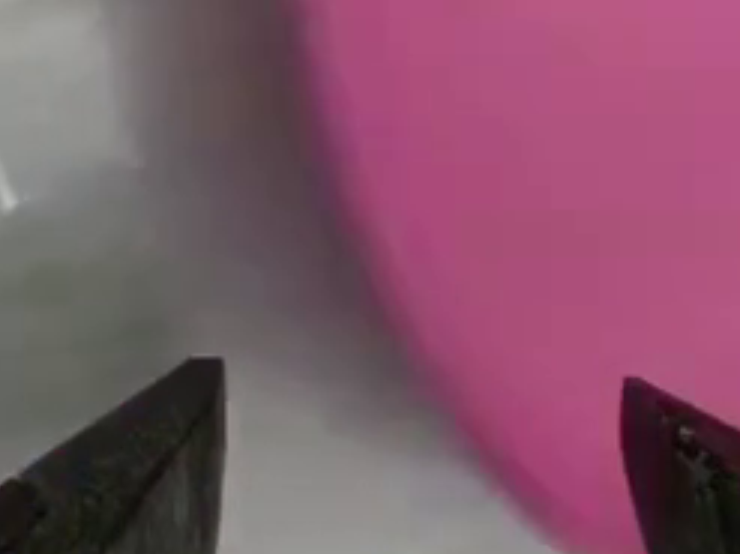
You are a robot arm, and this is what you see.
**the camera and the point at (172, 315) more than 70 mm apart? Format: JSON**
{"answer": true}

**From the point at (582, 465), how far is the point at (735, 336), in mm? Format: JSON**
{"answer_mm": 41}

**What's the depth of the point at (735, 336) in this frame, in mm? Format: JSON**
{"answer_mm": 176}

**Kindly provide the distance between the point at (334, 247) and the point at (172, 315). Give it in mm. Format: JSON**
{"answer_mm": 26}

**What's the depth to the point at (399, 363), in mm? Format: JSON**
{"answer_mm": 146}

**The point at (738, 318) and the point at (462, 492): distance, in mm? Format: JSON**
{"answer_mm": 61}

